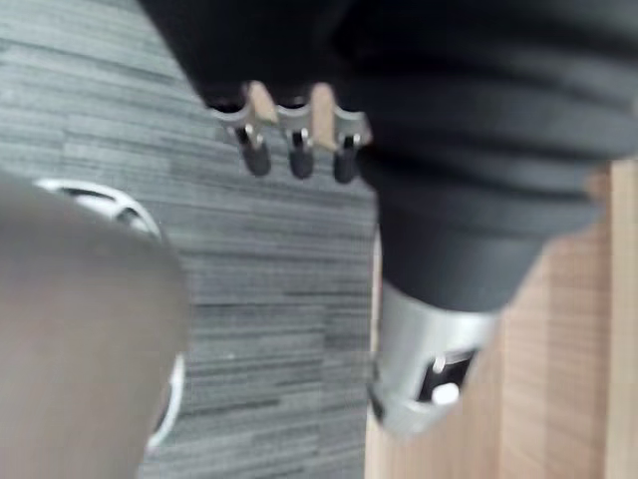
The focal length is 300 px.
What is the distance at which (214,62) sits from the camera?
6.0 cm

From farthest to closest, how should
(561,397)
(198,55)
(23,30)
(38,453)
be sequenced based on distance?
(561,397), (23,30), (38,453), (198,55)

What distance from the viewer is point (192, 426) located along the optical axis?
521 mm

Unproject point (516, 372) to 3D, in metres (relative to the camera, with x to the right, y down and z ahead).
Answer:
(0.449, 0.298, 0.709)

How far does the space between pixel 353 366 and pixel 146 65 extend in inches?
27.71

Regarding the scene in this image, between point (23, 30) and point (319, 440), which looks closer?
point (23, 30)

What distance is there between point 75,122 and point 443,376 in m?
0.63

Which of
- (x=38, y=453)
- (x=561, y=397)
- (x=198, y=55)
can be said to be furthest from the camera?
(x=561, y=397)

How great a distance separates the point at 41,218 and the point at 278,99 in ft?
0.32

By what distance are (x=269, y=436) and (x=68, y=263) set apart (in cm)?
61.6

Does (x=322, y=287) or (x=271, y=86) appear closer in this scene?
(x=271, y=86)

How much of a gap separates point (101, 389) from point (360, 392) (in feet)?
2.16

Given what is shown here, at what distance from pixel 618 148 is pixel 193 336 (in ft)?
1.94

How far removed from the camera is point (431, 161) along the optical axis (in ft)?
0.15

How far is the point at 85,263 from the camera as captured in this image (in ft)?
0.29

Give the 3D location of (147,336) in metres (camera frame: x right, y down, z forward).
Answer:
(-0.066, 0.033, 0.111)

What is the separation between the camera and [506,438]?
717mm

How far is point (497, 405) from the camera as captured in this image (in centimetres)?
75.4

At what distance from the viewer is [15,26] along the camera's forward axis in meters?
0.45

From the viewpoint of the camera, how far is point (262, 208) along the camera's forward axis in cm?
59.9

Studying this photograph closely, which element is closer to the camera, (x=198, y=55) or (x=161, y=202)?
(x=198, y=55)

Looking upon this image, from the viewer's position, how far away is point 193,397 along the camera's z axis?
1.727ft

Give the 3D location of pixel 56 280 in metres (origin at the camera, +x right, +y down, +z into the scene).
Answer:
(-0.071, 0.009, 0.080)
